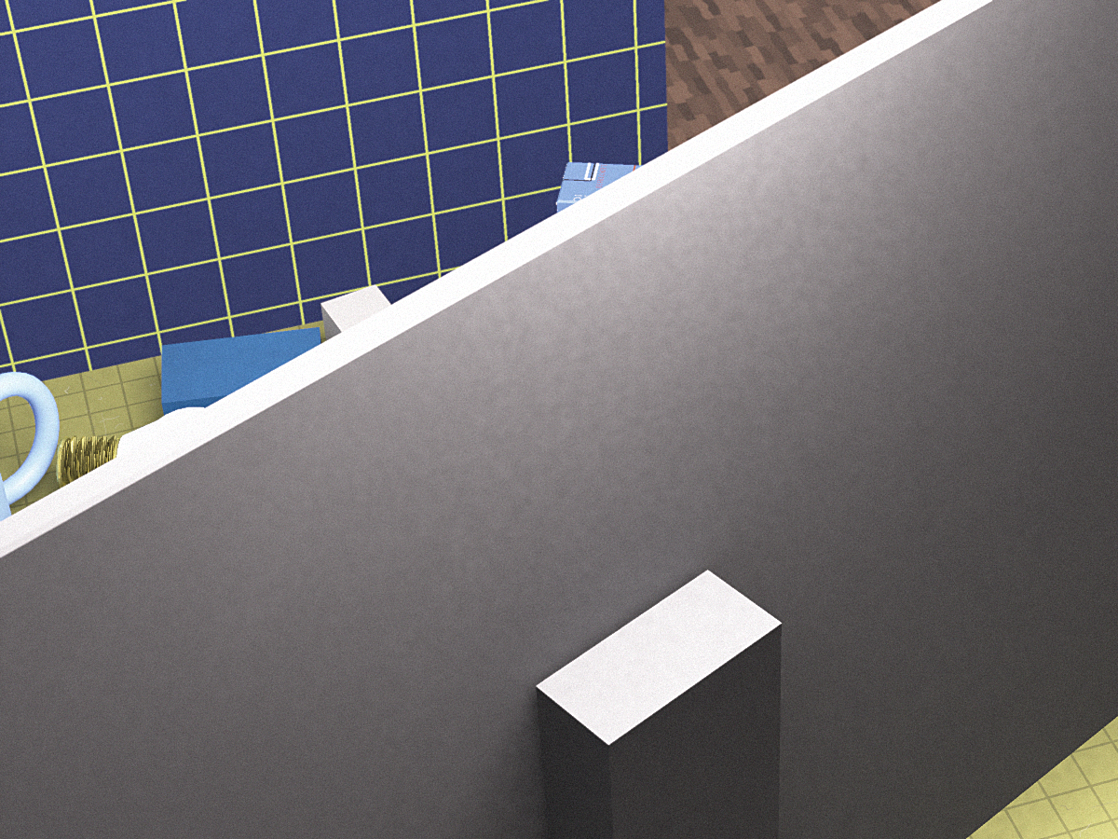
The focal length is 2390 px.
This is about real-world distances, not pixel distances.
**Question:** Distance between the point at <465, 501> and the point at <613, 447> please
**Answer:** Close to 4.3 cm.

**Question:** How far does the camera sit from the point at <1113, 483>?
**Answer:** Approximately 71.1 cm.

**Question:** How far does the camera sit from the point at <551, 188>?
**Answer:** Looks like 154.4 cm.

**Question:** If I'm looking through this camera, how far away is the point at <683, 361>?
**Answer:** It's roughly 53.4 cm from the lens.

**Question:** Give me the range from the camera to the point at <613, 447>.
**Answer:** The depth is 53.1 cm.

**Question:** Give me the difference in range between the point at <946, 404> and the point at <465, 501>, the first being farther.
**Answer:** 11.7 cm, approximately.

